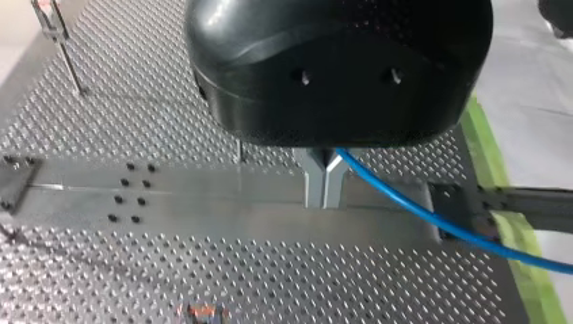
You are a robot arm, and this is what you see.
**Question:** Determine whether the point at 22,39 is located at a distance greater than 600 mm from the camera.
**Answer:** yes

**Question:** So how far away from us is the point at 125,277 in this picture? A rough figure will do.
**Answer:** Roughly 506 mm.

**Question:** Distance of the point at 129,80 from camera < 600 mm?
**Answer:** no

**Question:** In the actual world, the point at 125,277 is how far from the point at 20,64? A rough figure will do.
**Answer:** It comes to 473 mm.

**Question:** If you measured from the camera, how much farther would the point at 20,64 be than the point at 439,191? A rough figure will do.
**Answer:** My estimate is 119 mm.

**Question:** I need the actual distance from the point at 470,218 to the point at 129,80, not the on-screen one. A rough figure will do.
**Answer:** Just about 603 mm.

